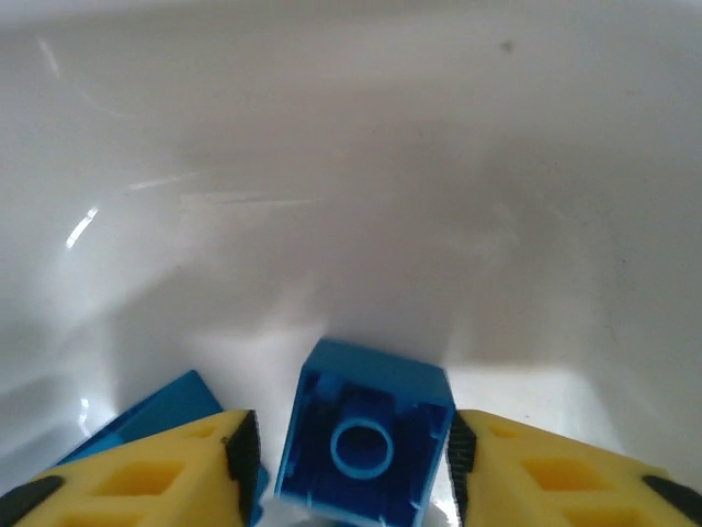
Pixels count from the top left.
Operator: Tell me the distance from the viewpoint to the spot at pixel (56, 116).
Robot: 10.7cm
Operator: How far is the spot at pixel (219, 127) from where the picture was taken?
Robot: 10.1cm
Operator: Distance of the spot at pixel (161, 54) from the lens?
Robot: 10.4cm
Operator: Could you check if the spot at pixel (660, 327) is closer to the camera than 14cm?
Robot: yes
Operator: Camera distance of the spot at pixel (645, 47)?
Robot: 9.0cm
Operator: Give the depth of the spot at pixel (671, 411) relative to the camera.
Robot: 10.3cm
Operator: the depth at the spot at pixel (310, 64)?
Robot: 9.9cm
